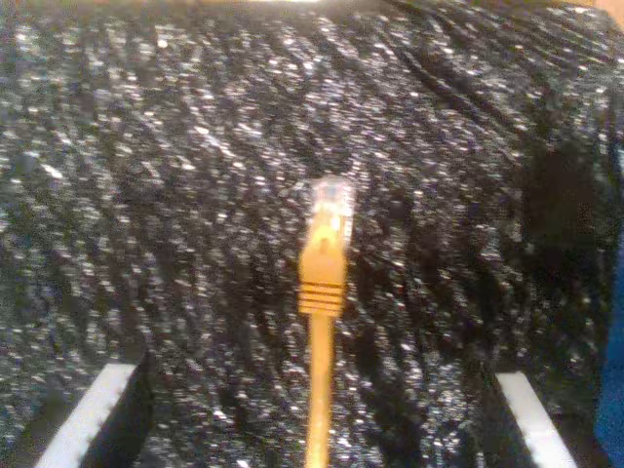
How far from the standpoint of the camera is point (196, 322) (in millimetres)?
175

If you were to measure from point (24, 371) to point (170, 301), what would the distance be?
0.048 metres

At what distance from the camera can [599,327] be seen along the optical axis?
0.183m

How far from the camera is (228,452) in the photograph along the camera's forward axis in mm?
183

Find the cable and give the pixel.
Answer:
(320, 322)

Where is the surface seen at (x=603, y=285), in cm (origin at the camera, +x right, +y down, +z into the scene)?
(8.6, 1.6, 18.1)

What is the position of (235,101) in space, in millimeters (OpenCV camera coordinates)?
(-23, -36, 165)

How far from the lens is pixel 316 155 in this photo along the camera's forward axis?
0.549 ft

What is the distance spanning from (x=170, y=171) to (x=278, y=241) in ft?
0.119

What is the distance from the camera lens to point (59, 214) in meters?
0.168

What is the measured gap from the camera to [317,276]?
157mm

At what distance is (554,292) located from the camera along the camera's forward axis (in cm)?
17.9

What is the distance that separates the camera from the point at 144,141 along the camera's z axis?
166 mm

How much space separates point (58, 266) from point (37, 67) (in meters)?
0.055

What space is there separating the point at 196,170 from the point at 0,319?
7.2cm
